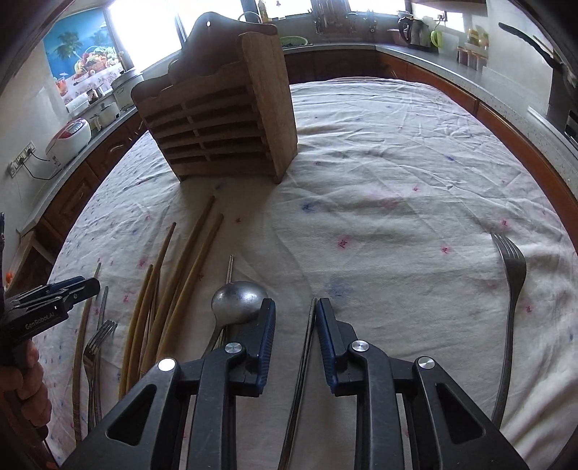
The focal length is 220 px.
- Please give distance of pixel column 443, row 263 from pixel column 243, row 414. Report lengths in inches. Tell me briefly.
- It comes to 6.2 inches.
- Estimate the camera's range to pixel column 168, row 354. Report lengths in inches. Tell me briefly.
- I'd estimate 4.7 inches.
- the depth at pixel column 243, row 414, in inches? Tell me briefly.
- 3.8 inches from the camera.
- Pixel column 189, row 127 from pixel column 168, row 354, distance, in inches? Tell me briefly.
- About 7.6 inches apart.
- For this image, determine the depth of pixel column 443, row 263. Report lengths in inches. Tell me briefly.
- It's about 5.0 inches away.
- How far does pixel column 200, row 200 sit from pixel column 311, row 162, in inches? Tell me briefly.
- They're about 4.6 inches apart.
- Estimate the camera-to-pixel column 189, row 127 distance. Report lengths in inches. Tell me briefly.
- It's about 6.8 inches away.
